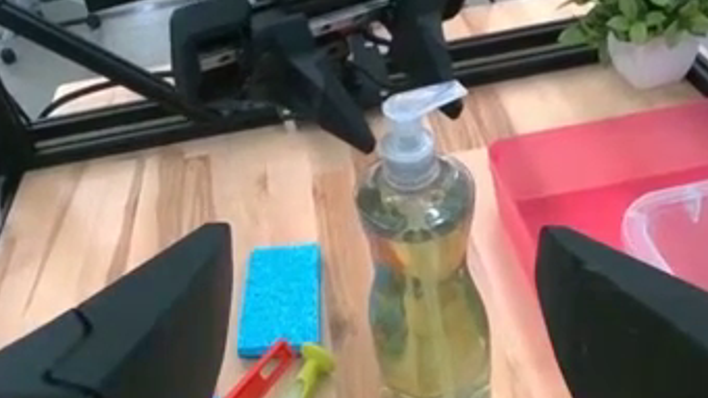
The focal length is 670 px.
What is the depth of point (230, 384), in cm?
48.7
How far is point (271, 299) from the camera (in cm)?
52.7
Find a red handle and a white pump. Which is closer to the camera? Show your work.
Red handle: at (267, 371), depth ~ 47.3 cm
White pump: at (407, 151), depth ~ 31.8 cm
Compare the depths: 31.8 < 47.3
Closer: white pump
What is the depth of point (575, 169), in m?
0.58
